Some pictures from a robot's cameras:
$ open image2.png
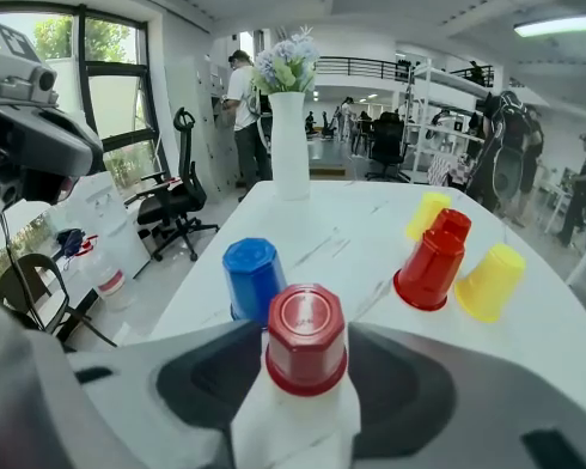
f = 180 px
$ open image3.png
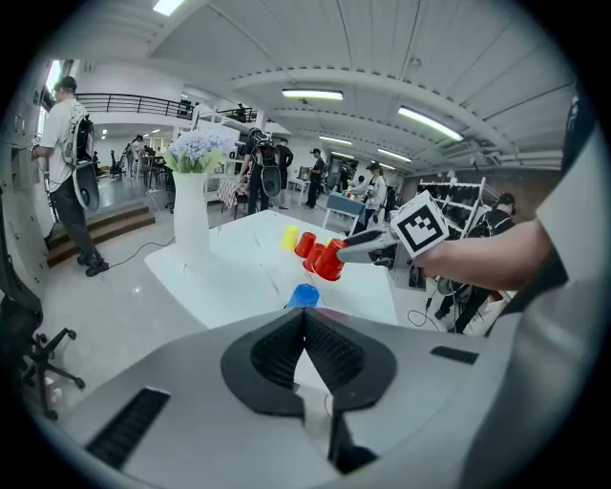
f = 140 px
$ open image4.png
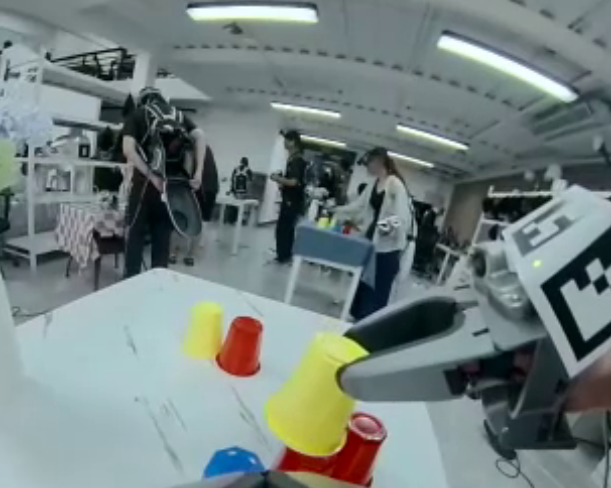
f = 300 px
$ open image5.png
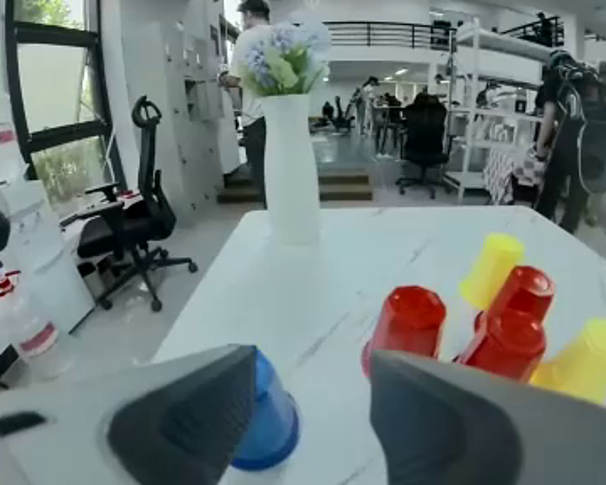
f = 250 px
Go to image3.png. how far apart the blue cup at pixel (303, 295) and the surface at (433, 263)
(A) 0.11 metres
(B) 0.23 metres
(B)
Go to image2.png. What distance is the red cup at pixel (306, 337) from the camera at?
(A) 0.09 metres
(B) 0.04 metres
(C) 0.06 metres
(A)
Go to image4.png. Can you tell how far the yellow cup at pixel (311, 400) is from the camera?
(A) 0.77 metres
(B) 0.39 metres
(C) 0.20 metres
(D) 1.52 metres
(C)
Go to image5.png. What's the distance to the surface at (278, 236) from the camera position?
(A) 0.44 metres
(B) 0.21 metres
(A)
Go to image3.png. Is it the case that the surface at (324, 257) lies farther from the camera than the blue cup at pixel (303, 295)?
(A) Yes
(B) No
(A)
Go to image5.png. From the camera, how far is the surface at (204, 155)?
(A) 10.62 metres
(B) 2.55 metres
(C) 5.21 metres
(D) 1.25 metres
(B)
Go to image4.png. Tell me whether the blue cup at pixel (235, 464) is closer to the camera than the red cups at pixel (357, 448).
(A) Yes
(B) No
(A)
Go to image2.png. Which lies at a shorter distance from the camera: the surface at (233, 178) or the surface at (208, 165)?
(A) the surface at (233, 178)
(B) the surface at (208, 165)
(B)
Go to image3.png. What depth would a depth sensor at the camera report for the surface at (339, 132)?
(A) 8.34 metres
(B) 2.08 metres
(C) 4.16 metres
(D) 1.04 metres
(C)
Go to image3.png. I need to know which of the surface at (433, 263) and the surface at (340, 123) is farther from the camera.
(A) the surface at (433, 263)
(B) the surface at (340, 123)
(B)
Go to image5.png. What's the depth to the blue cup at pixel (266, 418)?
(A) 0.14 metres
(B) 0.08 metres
(A)
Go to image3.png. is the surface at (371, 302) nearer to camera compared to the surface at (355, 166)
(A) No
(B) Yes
(B)
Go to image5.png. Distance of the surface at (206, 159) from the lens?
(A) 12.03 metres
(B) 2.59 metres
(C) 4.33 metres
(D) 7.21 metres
(B)
